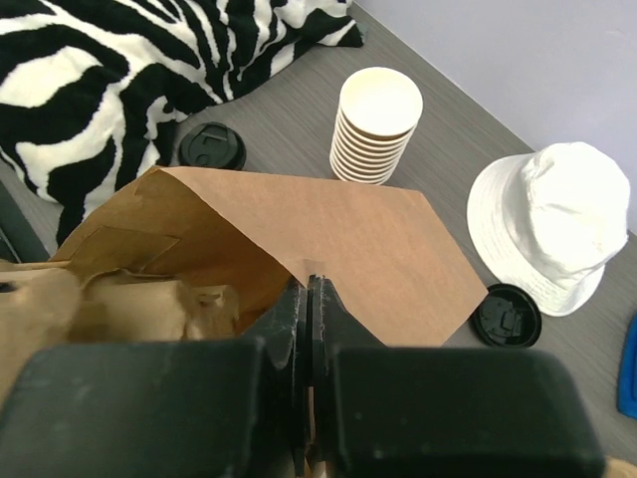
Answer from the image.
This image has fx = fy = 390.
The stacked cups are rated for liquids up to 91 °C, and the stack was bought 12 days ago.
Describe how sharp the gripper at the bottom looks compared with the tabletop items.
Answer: Blurrier than the tabletop items
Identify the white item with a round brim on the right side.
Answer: A bucket hat
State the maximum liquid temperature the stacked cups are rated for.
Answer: 91 °C
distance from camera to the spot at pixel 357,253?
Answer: about 18.7 centimetres
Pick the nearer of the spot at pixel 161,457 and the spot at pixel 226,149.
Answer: the spot at pixel 161,457
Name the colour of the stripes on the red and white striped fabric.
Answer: The striped fabric is black and white, not red
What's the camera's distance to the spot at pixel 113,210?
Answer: about 16.0 centimetres
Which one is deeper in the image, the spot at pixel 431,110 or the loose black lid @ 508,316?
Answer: the spot at pixel 431,110
